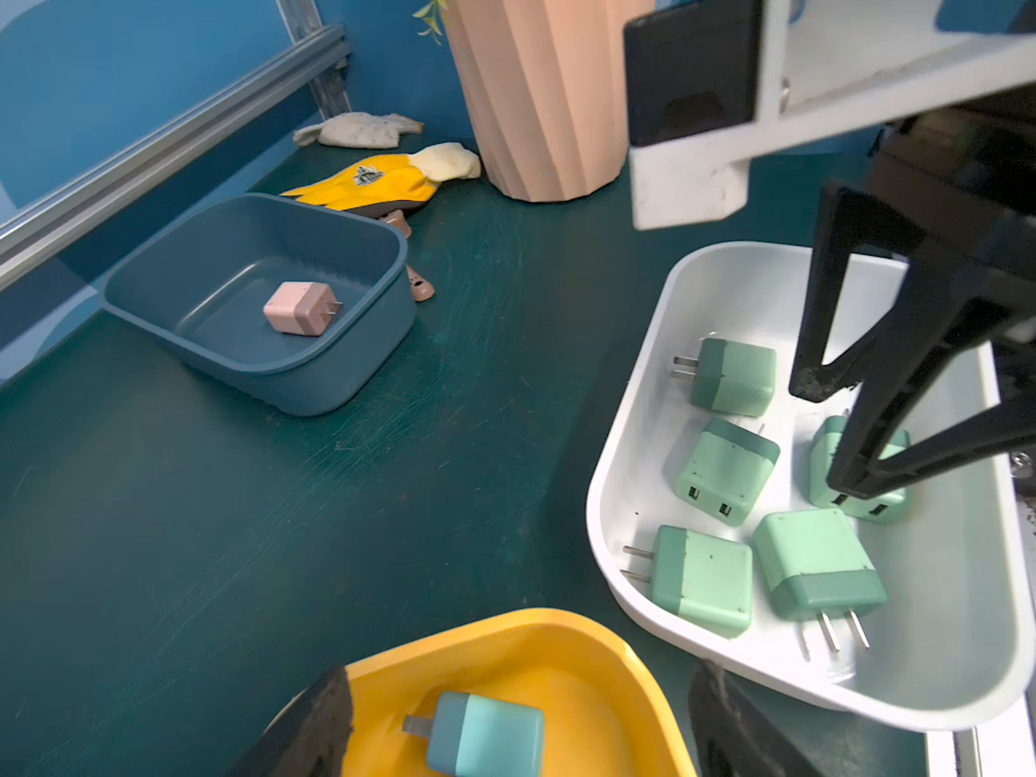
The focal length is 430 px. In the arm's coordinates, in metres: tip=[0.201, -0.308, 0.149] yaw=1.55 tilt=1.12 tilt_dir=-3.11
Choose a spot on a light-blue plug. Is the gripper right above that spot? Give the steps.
Light-blue plug: pixel (487, 733)
Spot straight below the gripper: (554, 713)
Gap right in the image ~ -0.025 m
Gap up in the image ~ -0.009 m
Image right, in the arm's axes = (cos(yaw), sin(yaw)) = (cos(1.55), sin(1.55)) = (0.021, 1.000)
Image up, in the arm's axes = (-sin(yaw), cos(yaw)) = (-1.000, 0.021)
Move = gap right * image right + gap up * image up = -0.025 * (0.021, 1.000) + (-0.009) * (-1.000, 0.021) = (0.008, -0.025) m
New position = tip + move = (0.201, -0.308) + (0.008, -0.025) = (0.209, -0.333) m
Distance to move = sqrt(0.008**2 + (-0.025)**2) = 0.026 m
Lined up (within 0.02 m)? 0.026 >= 0.02, so no
